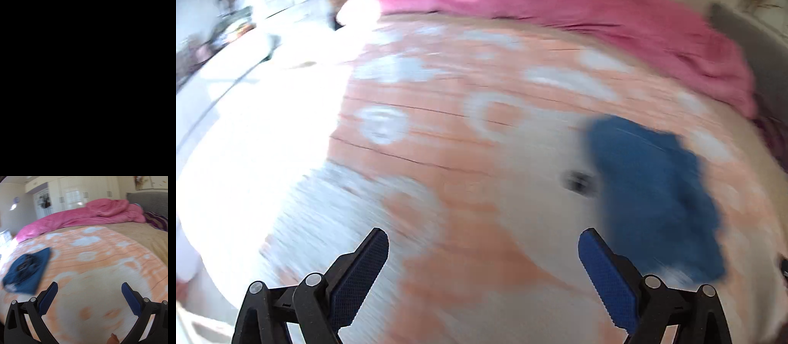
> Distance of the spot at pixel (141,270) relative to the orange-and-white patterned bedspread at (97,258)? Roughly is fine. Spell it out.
Fifteen centimetres
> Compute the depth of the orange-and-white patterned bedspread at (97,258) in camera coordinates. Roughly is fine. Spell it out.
Twenty-six centimetres
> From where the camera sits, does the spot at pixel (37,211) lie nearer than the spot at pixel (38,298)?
No
